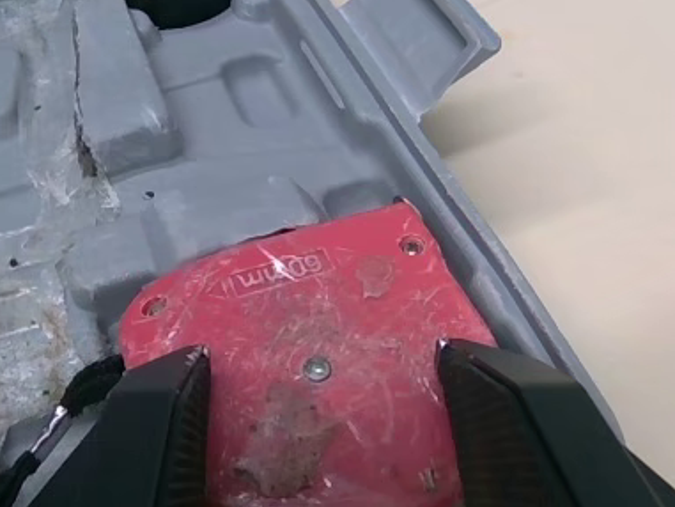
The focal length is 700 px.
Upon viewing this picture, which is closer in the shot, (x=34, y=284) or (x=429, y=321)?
(x=429, y=321)

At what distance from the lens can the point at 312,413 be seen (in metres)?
0.101

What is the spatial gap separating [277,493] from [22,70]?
0.488 ft

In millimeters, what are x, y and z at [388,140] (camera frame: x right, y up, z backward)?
(11, 24, -156)

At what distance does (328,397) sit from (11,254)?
88 mm

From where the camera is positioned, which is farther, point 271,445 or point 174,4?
point 174,4

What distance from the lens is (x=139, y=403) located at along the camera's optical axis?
0.075m

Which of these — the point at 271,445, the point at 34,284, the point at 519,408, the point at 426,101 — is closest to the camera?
the point at 519,408

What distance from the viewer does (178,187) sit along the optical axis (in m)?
0.155

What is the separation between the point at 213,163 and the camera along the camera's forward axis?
0.164 metres

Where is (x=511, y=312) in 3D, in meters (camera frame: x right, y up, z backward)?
(0.029, -0.010, -0.120)

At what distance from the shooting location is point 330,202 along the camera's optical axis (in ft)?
0.523

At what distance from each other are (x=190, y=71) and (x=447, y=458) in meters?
0.129

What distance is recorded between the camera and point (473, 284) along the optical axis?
0.414 ft

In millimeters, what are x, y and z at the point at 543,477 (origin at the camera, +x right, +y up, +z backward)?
(19, -21, -67)

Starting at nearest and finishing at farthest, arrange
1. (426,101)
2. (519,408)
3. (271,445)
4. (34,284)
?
(519,408) → (271,445) → (34,284) → (426,101)

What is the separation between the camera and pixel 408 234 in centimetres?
12.7

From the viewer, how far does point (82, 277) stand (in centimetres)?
13.3

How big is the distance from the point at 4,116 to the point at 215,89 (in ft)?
0.182

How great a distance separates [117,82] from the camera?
165 mm

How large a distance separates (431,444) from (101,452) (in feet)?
0.167

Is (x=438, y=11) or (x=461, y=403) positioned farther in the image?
(x=438, y=11)

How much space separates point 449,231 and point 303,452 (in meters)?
0.055
